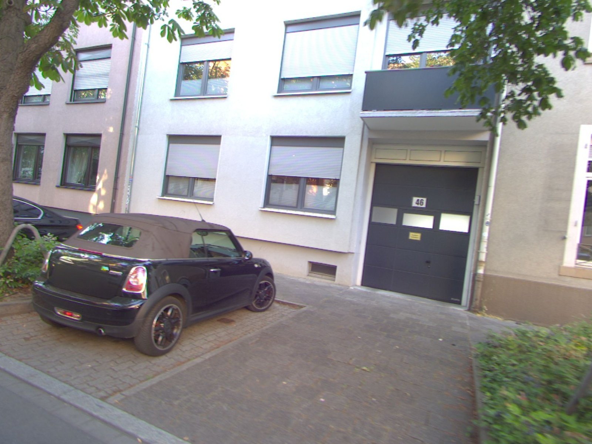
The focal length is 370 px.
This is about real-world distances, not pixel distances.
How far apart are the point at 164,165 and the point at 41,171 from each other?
31.6 feet

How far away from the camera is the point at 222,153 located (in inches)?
413

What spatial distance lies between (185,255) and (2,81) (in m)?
3.36

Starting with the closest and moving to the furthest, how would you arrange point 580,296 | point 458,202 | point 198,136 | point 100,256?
point 100,256
point 580,296
point 458,202
point 198,136

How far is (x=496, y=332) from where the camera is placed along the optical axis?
6260 millimetres

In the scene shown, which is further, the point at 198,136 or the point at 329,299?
the point at 198,136

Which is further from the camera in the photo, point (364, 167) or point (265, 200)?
point (265, 200)

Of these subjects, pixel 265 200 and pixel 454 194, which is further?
pixel 265 200

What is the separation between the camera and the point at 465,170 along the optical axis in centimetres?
851

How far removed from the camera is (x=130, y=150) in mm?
11988

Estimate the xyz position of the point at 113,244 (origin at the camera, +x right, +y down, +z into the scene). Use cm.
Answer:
(-200, 24, 396)

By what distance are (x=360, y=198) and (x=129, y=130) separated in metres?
8.11

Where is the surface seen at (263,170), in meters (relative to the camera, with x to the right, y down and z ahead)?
(-0.89, -1.34, 9.85)

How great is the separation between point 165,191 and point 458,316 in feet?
29.2

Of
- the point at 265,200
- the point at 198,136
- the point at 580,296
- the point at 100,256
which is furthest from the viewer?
the point at 198,136

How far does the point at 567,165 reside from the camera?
7.16m

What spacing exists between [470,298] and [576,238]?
2183mm

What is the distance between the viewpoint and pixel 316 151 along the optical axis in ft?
30.7

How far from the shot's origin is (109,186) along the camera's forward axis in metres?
12.4

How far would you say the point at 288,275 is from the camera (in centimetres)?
953

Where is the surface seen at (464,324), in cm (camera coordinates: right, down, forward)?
(303, 177, 655)

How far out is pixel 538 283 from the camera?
718cm

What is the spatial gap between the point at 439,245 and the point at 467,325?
241 cm
